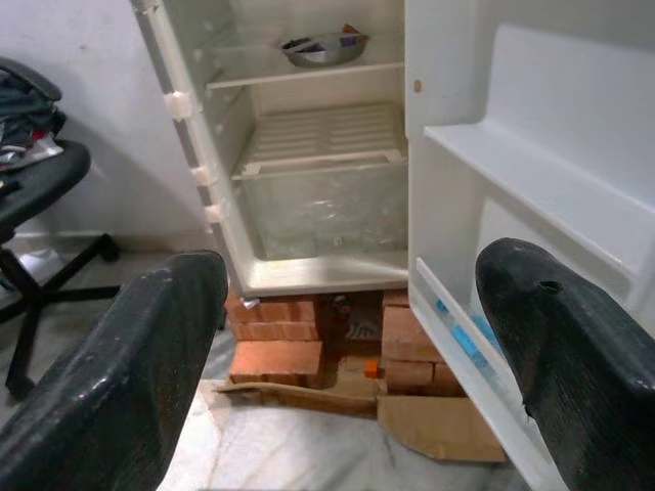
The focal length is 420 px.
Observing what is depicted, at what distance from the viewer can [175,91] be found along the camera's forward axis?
2.109 feet

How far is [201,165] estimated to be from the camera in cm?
72.9

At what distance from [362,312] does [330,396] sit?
0.271 meters

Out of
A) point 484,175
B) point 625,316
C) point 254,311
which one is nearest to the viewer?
point 625,316

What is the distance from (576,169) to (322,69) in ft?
1.578

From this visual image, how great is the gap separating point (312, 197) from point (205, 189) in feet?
0.736

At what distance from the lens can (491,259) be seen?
0.098 m

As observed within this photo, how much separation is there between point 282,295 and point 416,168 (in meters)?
0.467

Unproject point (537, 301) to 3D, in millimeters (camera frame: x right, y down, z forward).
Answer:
(37, 10, 75)

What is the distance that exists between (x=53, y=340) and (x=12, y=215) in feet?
1.486

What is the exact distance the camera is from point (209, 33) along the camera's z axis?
2.473ft

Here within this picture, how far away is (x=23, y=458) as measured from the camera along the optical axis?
90 millimetres

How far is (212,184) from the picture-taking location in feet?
2.509

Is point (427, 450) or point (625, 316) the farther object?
point (427, 450)

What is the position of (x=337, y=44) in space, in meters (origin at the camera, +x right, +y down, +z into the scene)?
(0.009, -0.347, 0.716)

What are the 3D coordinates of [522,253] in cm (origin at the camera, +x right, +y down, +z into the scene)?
(4.2, 0.2, 9.2)

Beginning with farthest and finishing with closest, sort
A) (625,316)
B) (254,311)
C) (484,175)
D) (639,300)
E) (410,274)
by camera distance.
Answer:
(254,311)
(410,274)
(484,175)
(639,300)
(625,316)

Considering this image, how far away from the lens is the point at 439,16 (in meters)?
0.467

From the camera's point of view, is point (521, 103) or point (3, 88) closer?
point (521, 103)

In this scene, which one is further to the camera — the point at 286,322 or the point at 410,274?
the point at 286,322

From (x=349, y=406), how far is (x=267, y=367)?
20.1 centimetres

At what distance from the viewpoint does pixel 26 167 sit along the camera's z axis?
3.158 feet

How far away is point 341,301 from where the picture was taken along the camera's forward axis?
43.93 inches
